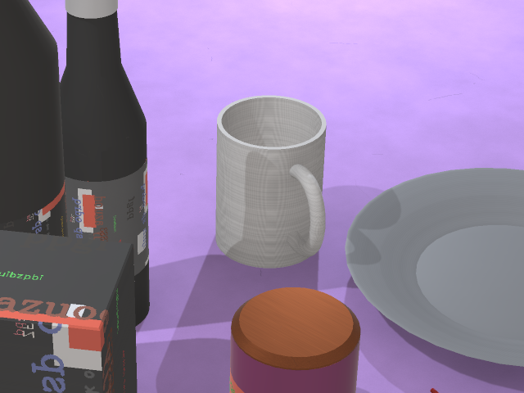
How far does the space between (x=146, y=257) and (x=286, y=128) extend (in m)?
0.155

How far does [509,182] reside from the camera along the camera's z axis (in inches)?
41.04

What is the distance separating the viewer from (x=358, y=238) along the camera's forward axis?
0.972 meters

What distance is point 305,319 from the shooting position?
2.383 feet

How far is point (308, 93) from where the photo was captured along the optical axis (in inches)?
46.68

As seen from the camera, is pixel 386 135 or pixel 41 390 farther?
pixel 386 135

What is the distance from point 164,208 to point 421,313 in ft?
0.712

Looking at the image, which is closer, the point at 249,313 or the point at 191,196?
the point at 249,313

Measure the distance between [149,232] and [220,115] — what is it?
0.106 m

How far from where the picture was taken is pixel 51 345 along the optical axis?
57.7 cm

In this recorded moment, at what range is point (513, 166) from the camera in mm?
1096

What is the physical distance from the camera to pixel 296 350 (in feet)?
2.315

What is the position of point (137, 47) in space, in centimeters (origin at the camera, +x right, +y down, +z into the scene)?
(-10.9, -13.1, 124.9)

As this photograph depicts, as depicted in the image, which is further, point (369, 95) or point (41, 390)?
point (369, 95)

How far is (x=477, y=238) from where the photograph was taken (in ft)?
3.294

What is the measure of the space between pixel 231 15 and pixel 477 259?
1.399 ft

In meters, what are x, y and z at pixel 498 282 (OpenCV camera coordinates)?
(0.159, 0.058, 0.961)
